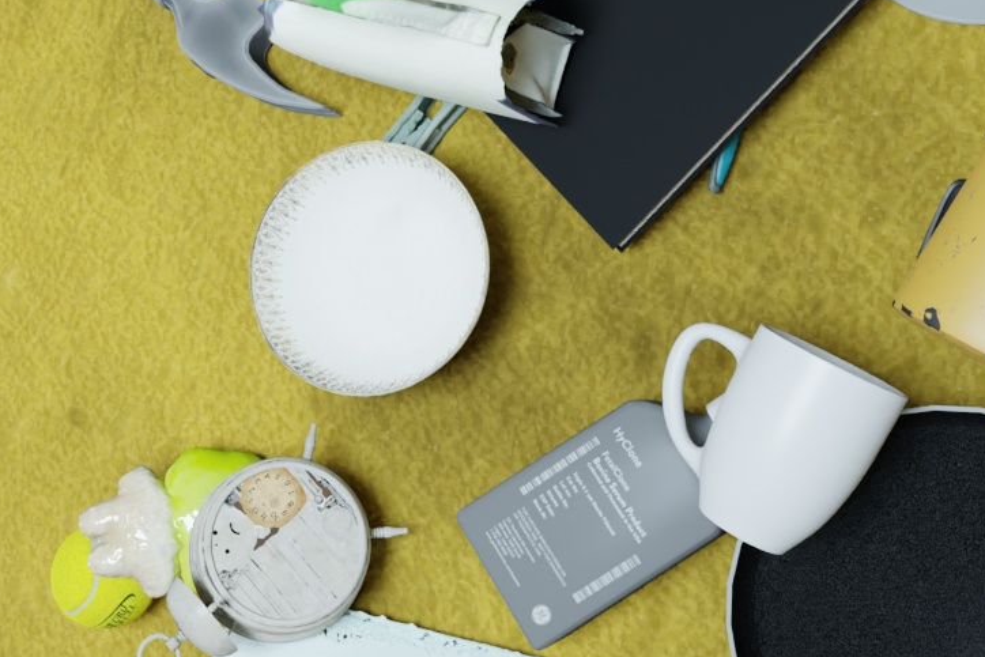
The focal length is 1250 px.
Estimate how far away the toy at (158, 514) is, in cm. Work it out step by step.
Edges: (230, 451), (151, 598)
Actual span ≈ 9.9 cm
Apparent span = √((230 − 151)² + (598 − 451)²) = 167 px
Depth = focal length × actual span ÷ apparent span = 1250 × 9.9 ÷ 167 = 74.1 cm
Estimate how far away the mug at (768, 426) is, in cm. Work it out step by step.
Edges: (665, 362), (866, 473)
Actual span ≈ 10.8 cm
Apparent span = √((866 − 665)² + (473 − 362)²) = 230 px
Depth = focal length × actual span ÷ apparent span = 1250 × 10.8 ÷ 230 = 58.7 cm
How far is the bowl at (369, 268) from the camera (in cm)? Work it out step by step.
Edges: (369, 141), (369, 397)
Actual span ≈ 14.7 cm
Apparent span = 397 − 141 = 256 px
Depth = focal length × actual span ÷ apparent span = 1250 × 14.7 ÷ 256 = 71.8 cm
